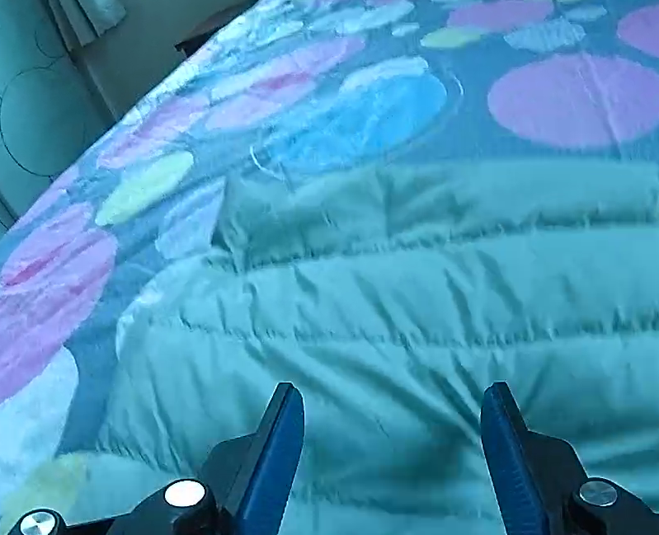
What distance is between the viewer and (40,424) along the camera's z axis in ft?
0.80

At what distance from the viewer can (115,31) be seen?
200.0 cm

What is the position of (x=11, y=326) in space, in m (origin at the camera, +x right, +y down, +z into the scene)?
(-0.245, 0.043, 0.334)

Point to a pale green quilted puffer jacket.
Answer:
(557, 317)

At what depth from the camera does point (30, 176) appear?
1.88 metres

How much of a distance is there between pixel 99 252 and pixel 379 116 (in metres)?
0.23

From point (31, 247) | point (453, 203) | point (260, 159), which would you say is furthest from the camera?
point (31, 247)

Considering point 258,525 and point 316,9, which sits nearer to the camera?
point 258,525

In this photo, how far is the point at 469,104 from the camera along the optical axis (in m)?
0.34

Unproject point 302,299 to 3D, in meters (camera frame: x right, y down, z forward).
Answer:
(-0.010, 0.011, 0.178)

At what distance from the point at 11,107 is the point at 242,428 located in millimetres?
2222

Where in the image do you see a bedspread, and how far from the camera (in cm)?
(582,103), 29.7 cm

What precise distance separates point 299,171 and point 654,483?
0.28 meters

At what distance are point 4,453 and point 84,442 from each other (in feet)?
0.23

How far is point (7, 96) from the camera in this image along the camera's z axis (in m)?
1.75

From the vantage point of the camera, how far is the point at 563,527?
0.06 meters

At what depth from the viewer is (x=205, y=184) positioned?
14.75 inches

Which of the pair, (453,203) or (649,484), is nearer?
(649,484)

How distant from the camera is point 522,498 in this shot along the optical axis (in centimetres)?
7.4
